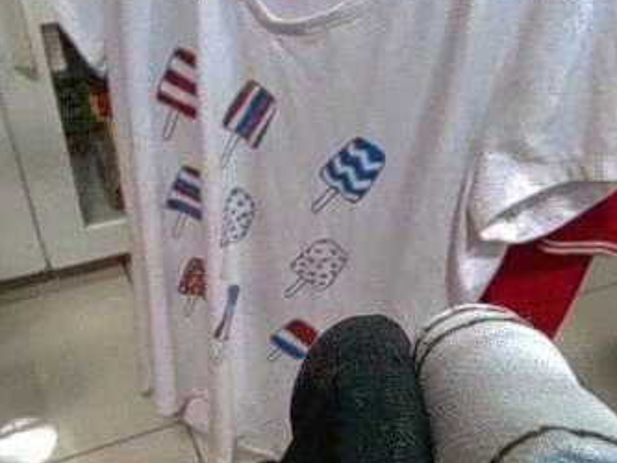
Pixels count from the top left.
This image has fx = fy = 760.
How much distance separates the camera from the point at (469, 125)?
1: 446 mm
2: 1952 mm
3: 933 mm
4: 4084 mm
1
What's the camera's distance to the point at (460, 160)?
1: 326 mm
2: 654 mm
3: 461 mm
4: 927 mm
3
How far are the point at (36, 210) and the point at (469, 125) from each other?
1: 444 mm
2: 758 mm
2
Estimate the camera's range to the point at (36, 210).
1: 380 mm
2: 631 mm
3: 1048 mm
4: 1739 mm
3
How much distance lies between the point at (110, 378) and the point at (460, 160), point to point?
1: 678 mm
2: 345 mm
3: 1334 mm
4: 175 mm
1
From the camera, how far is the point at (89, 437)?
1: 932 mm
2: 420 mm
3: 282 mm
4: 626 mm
1
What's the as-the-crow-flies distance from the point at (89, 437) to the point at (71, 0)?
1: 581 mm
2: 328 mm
1
